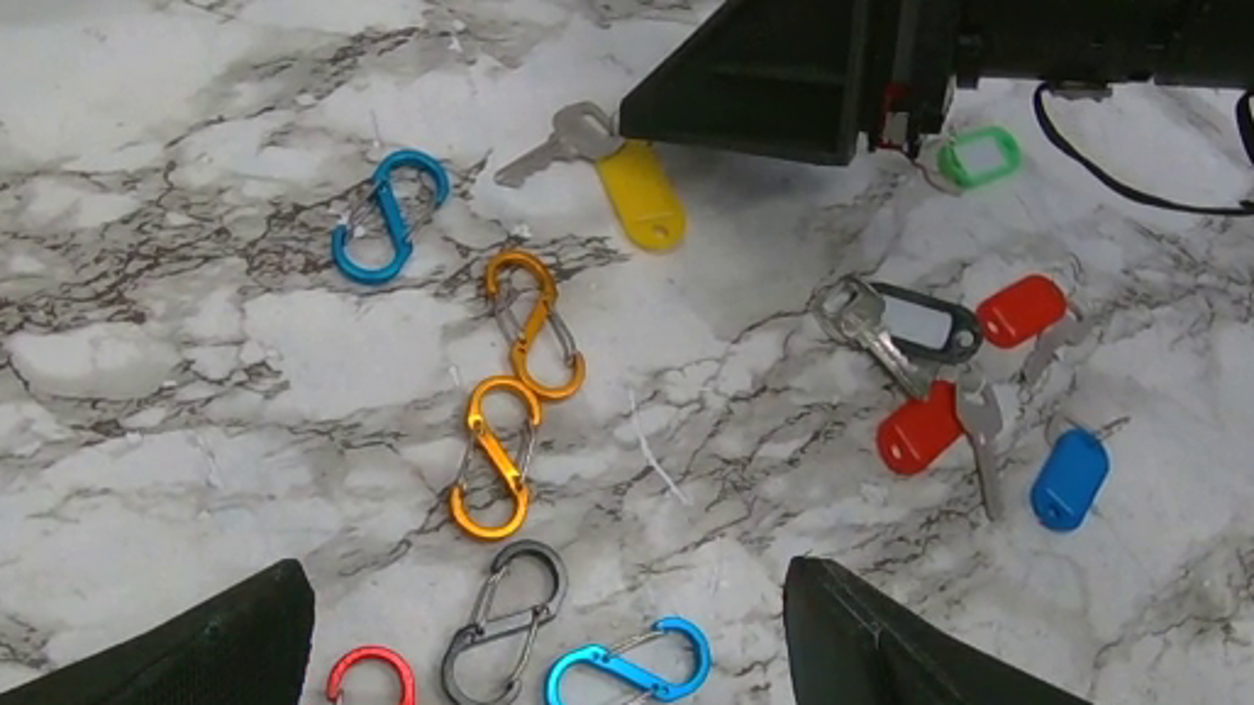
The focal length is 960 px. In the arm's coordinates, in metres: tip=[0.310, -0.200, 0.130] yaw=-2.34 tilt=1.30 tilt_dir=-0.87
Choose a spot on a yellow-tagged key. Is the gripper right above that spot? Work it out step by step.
Yellow-tagged key: pixel (647, 206)
Spot straight below the gripper: (421, 698)
Gap right in the image ≈ 0.069 m
Gap up in the image ≈ 0.171 m
Image right, in the arm's axes = (cos(yaw), sin(yaw)) = (cos(-2.34), sin(-2.34)) = (-0.696, -0.718)
Image up, in the arm's axes = (-sin(yaw), cos(yaw)) = (0.718, -0.696)
Move = gap right × image right + gap up × image up = 0.069 × (-0.696, -0.718) + 0.171 × (0.718, -0.696) = (0.075, -0.169) m
New position = tip + move = (0.310, -0.200) + (0.075, -0.169) = (0.385, -0.369) m
Length of the move = √(0.075² + (-0.169)²) = 0.185 m
Lined up (within 0.02 m)? 0.185 ≥ 0.02, so no
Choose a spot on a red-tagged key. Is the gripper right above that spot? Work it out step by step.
Red-tagged key: pixel (918, 430)
Spot straight below the gripper: (421, 698)
Gap right in the image ≈ 0.170 m
Gap up in the image ≈ 0.100 m
Image right, in the arm's axes = (cos(yaw), sin(yaw)) = (cos(-2.34), sin(-2.34)) = (-0.696, -0.718)
Image up, in the arm's axes = (-sin(yaw), cos(yaw)) = (0.718, -0.696)
Move = gap right × image right + gap up × image up = 0.170 × (-0.696, -0.718) + 0.100 × (0.718, -0.696) = (-0.047, -0.192) m
New position = tip + move = (0.310, -0.200) + (-0.047, -0.192) = (0.263, -0.392) m
Length of the move = √((-0.047)² + (-0.192)²) = 0.198 m
Lined up (within 0.02 m)? 0.198 ≥ 0.02, so no
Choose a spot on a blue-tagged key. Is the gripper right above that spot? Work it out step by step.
Blue-tagged key: pixel (1064, 491)
Spot straight below the gripper: (421, 698)
Gap right in the image ≈ 0.231 m
Gap up in the image ≈ 0.085 m
Image right, in the arm's axes = (cos(yaw), sin(yaw)) = (cos(-2.34), sin(-2.34)) = (-0.696, -0.718)
Image up, in the arm's axes = (-sin(yaw), cos(yaw)) = (0.718, -0.696)
Move = gap right × image right + gap up × image up = 0.231 × (-0.696, -0.718) + 0.085 × (0.718, -0.696) = (-0.100, -0.225) m
New position = tip + move = (0.310, -0.200) + (-0.100, -0.225) = (0.210, -0.425) m
Length of the move = √((-0.100)² + (-0.225)²) = 0.246 m
Lined up (within 0.02 m)? 0.246 ≥ 0.02, so no
